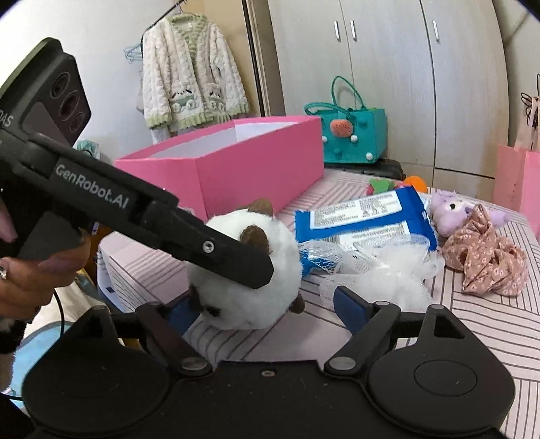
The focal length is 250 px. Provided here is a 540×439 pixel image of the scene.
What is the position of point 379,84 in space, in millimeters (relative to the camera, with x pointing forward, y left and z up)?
(821, -462, 612)

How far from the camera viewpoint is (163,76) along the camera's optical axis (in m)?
0.930

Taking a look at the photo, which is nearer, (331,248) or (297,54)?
(331,248)

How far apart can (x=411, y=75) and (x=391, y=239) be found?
0.958 m

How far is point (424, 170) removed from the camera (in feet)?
2.949

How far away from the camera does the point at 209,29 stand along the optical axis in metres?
0.984

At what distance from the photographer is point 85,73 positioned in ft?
3.316

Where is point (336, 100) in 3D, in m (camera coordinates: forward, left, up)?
(0.959, -0.303, 0.586)

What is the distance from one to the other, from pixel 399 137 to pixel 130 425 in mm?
1130

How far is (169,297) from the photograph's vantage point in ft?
0.710

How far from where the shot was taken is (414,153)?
89.0cm

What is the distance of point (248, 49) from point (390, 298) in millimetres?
1427

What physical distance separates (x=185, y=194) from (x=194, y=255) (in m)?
0.149

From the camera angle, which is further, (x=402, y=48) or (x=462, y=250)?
(x=402, y=48)

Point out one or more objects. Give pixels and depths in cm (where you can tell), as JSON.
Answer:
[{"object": "white mesh puff", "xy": [381, 270]}, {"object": "purple plush", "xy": [449, 212], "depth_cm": 22.3}, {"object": "floral cloth", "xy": [489, 260]}]

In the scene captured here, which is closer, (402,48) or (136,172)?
(136,172)

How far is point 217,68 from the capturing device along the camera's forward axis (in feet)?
3.603

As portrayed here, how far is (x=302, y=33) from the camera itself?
2.801ft
